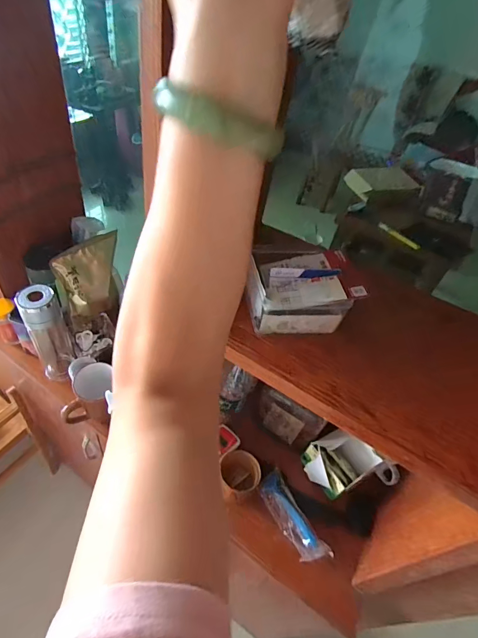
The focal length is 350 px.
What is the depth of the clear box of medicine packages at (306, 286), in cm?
43.3
